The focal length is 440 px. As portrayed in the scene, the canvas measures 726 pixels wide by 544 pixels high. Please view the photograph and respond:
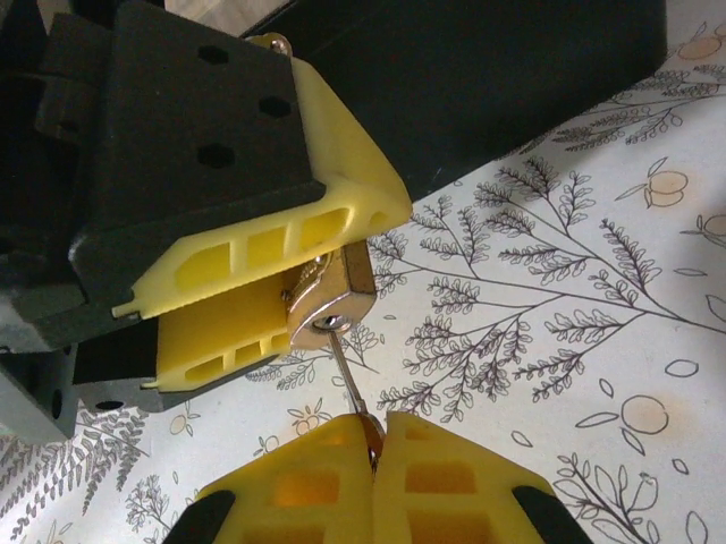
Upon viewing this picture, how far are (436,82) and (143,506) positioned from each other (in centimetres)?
18.1

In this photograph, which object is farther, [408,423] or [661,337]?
[661,337]

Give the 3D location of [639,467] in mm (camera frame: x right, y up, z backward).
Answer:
(59, -42, -94)

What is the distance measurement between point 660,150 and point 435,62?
7.5 centimetres

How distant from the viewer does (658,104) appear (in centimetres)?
14.5

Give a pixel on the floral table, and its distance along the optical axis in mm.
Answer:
(567, 340), 117 mm

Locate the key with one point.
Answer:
(347, 383)

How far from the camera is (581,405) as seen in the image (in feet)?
0.350

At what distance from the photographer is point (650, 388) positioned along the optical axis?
101 millimetres

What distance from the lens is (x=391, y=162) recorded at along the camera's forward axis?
0.538ft

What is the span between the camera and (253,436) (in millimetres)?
153

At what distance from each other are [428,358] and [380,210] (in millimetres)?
60

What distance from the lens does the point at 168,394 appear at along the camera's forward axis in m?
0.107

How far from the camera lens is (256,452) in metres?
0.148

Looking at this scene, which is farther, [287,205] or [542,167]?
[542,167]

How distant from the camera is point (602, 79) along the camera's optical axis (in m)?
0.152

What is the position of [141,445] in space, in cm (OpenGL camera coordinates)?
(-9.2, -7.1, -17.9)

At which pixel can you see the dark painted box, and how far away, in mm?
[511,79], 147 mm

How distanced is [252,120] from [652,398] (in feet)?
0.341

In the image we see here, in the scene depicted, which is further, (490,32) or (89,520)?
(89,520)
